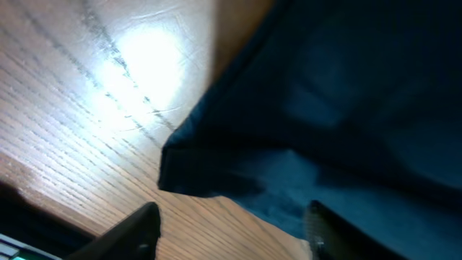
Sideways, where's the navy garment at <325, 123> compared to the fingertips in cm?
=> right: 4.3 cm
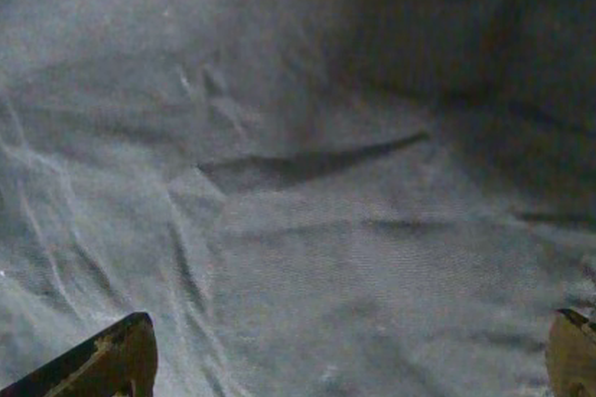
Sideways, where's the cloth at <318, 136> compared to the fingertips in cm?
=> left: 1.0 cm
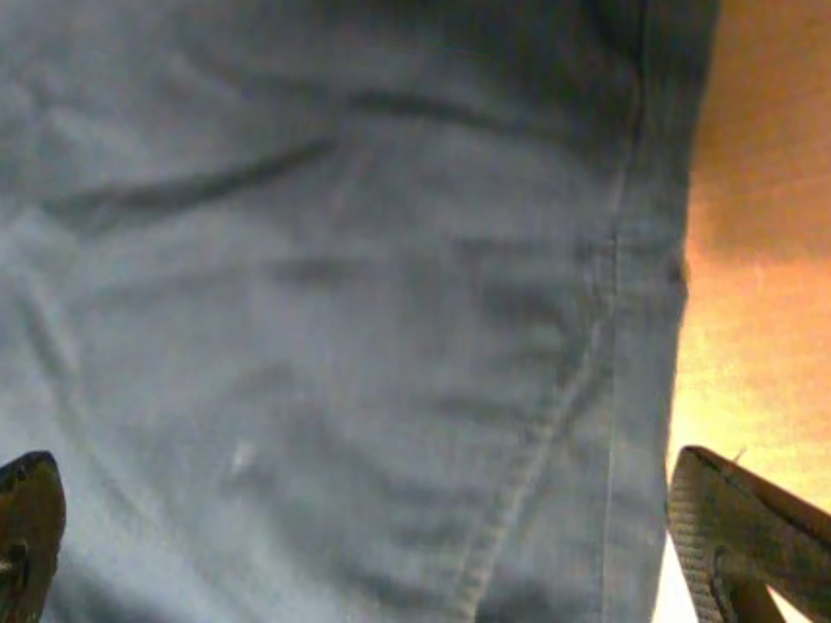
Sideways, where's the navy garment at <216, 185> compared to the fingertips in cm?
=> left: 3.4 cm
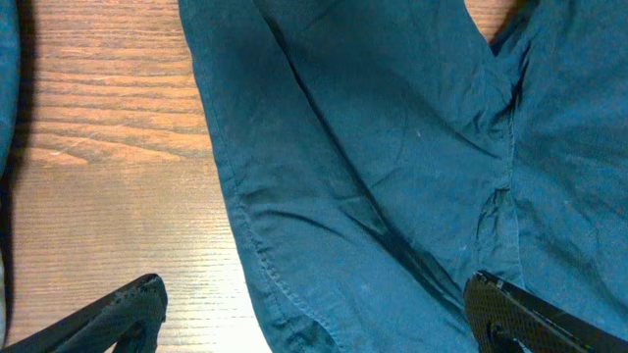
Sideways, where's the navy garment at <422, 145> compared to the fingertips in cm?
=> right: 9.4 cm
